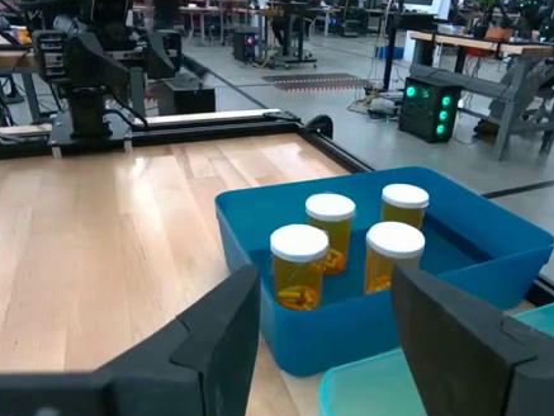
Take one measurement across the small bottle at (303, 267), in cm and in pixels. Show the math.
Real size ≈ 3.8 cm
Endpoints: (273, 267), (322, 267)
Size in the image = 322 − 273 = 49 px
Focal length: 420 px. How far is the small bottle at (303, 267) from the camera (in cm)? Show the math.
Depth = focal length × real size ÷ size in the image = 420 × 3.8 ÷ 49 = 32.6 cm
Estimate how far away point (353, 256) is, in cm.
42.7
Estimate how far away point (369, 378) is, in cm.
22.7
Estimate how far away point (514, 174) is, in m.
2.59
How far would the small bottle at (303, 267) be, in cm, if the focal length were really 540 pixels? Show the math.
Depth = focal length × real size ÷ size in the image = 540 × 3.8 ÷ 49 = 41.9 cm
